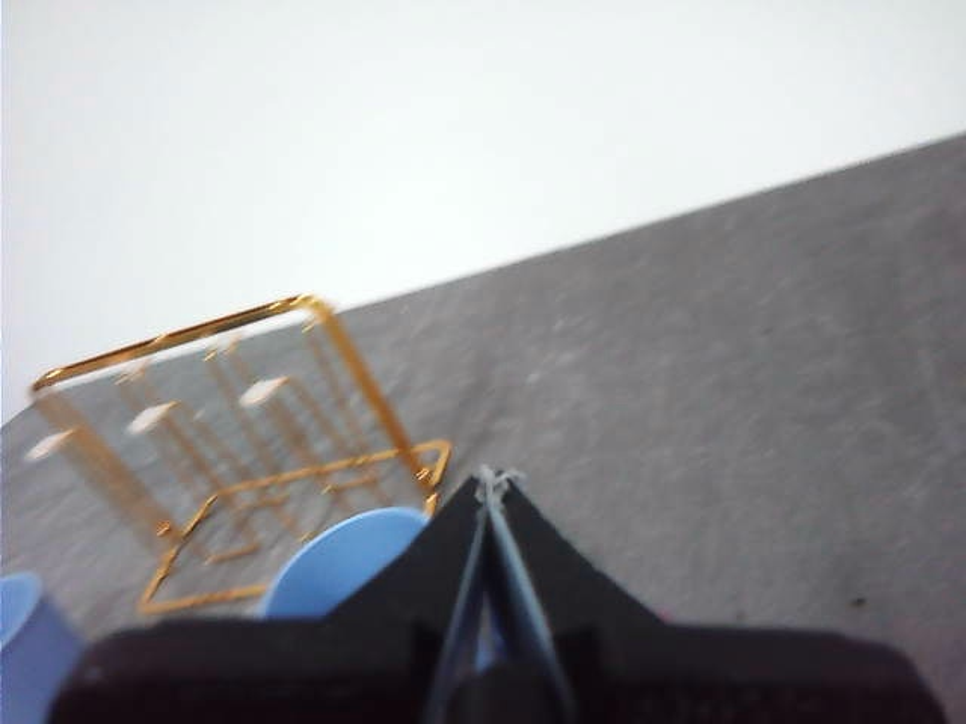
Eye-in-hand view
Prompt: Need to know: does aligning with the rack at pixel <183, 340> require a leftward move of the jaws?
Response: yes

Prompt: What distance along the pointing axis separates the jaws from the rack at pixel <183, 340>? (in cm)
Response: 28 centimetres

